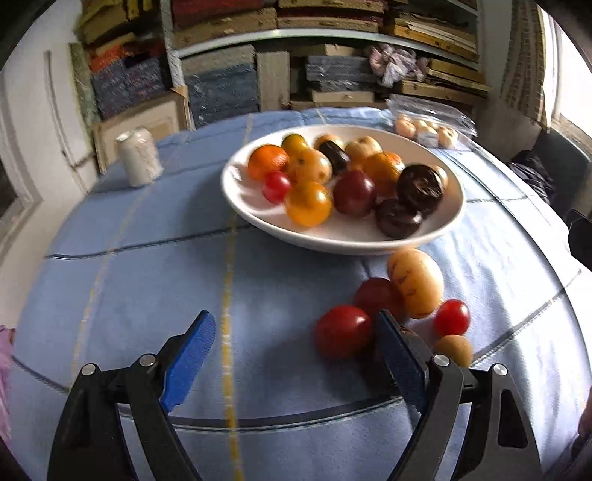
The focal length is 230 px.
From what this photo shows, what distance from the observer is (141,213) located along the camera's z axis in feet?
0.830

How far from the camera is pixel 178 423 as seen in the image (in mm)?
96

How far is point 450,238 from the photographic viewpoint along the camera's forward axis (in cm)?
19.3

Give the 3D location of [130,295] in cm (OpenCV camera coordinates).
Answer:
(-15.0, 4.7, 16.6)

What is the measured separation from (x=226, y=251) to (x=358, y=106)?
4.310ft

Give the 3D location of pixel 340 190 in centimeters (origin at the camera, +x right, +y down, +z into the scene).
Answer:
(3.7, -4.2, 19.0)

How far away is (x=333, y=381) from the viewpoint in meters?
0.118

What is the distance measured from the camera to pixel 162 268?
0.186 metres

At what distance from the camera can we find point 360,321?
0.379 ft

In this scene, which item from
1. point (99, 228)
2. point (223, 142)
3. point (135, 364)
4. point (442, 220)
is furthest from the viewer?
point (223, 142)

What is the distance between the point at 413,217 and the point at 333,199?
72mm

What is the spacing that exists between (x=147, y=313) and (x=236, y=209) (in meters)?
0.113

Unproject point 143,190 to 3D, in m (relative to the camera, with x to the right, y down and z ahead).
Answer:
(-0.237, -0.081, 0.299)

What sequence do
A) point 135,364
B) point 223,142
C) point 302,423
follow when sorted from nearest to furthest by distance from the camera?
point 135,364 → point 302,423 → point 223,142

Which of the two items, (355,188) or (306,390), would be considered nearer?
(306,390)

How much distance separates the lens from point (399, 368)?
78 mm

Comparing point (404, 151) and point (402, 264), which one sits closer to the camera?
point (402, 264)

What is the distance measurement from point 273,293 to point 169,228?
14.6cm

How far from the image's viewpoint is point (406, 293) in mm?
120

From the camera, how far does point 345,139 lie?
31.4cm

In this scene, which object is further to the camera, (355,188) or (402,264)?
(355,188)

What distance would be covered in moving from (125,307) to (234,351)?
0.113 metres

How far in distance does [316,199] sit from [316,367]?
0.397 ft
